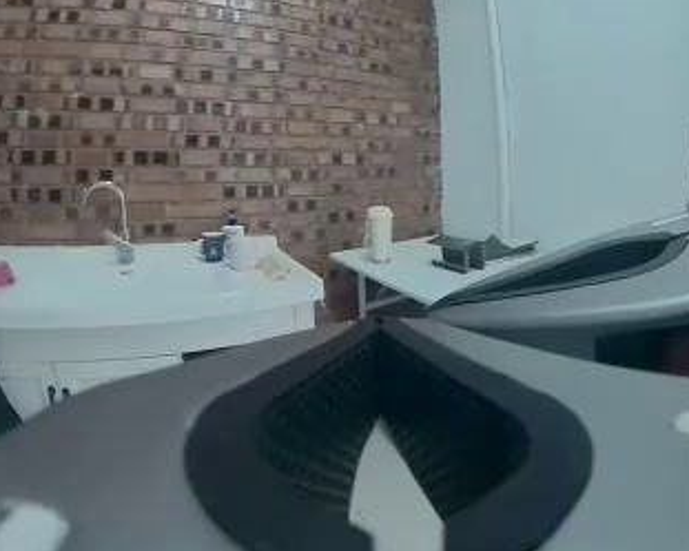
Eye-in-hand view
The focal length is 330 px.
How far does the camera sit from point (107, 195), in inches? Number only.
39.4
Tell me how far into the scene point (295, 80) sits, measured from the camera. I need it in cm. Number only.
115.8
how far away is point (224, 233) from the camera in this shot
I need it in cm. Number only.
113.0
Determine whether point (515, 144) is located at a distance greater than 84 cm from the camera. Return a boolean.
true
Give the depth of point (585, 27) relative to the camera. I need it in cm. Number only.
76.8
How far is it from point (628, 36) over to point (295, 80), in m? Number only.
1.250
